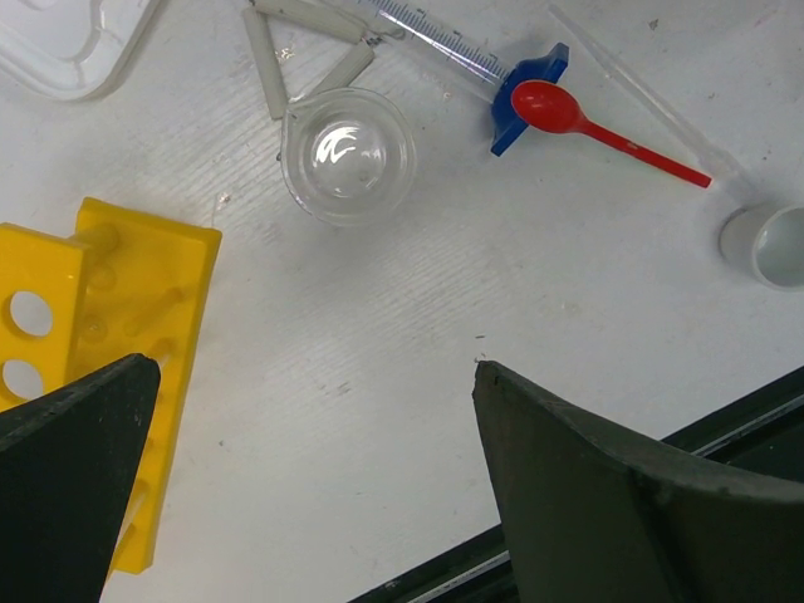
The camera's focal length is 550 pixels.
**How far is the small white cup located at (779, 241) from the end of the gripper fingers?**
29 cm.

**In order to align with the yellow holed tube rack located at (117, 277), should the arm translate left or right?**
Left.

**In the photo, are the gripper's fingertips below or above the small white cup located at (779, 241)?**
Below.

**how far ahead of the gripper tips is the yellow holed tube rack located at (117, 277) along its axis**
12 cm.

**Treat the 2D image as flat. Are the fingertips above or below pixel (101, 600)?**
Above.

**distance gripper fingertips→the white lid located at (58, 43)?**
24 cm.

